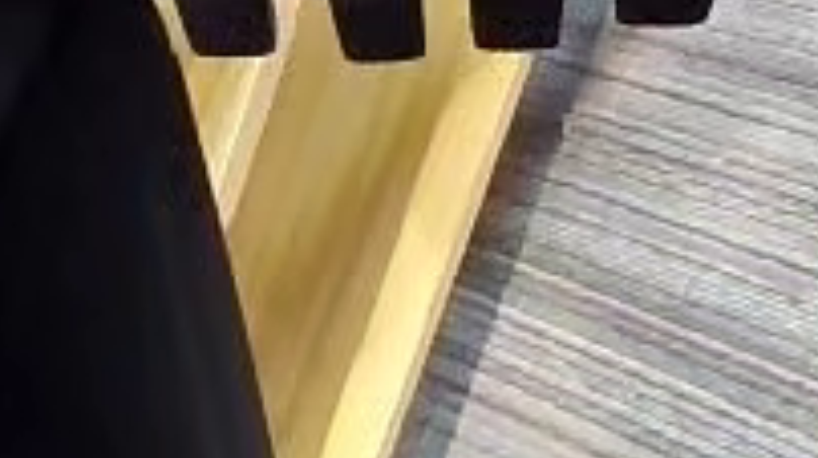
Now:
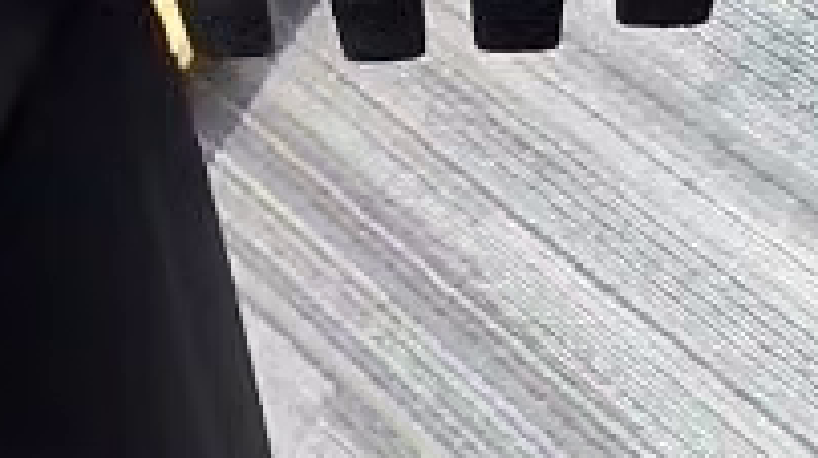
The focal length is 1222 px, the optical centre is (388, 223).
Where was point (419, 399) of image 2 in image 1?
out of view
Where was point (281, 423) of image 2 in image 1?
out of view
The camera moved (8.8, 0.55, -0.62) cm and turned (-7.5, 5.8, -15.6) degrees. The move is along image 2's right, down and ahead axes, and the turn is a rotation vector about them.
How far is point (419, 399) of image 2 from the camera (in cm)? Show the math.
Same point in image 1: out of view, so can't triangulate
Estimated depth ≈ 61.6 cm
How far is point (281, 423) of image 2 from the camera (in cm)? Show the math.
Same point in image 1: out of view, so can't triangulate
Estimated depth ≈ 64.6 cm
